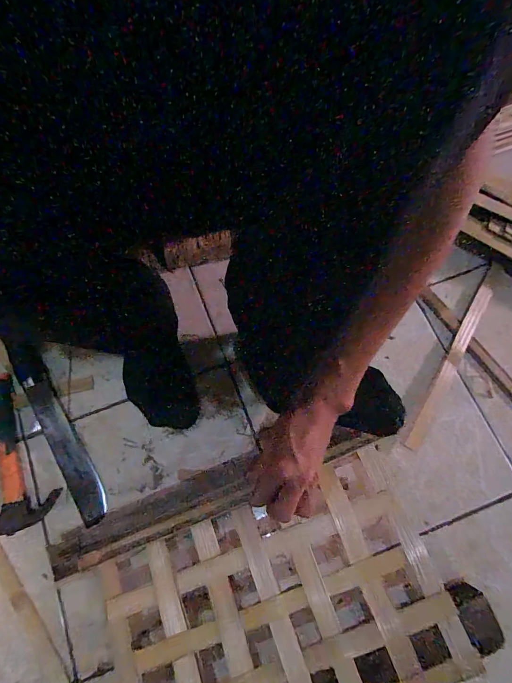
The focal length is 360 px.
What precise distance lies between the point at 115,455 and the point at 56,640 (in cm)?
21.6

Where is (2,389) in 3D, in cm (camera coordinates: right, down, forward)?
(-35.6, 7.0, 48.7)

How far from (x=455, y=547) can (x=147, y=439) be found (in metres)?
0.42

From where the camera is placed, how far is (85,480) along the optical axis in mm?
462

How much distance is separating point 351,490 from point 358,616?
0.395ft

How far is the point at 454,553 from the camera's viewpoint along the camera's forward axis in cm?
45.5

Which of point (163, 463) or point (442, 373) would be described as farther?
point (442, 373)

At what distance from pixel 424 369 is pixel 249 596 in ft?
1.22

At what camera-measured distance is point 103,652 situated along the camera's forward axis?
402 millimetres

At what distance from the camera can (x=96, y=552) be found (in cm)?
39.7

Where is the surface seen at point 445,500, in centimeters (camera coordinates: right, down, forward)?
(23.9, 20.6, 46.5)

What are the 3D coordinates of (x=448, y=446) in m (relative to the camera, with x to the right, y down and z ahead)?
(0.256, 0.144, 0.494)

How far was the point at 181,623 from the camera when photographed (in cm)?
36.3

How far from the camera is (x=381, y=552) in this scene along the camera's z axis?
0.38 meters

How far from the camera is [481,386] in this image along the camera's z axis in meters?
0.51

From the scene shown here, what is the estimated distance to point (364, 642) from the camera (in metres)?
0.35

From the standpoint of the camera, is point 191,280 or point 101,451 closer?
point 101,451

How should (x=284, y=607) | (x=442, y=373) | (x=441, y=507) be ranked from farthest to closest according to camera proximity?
1. (x=442, y=373)
2. (x=441, y=507)
3. (x=284, y=607)

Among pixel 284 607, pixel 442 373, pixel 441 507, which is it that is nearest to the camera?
pixel 284 607

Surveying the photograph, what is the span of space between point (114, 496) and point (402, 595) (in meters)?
0.35

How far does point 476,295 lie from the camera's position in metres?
0.56

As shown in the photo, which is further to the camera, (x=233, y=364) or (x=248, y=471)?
(x=233, y=364)

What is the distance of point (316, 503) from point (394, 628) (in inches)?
5.27
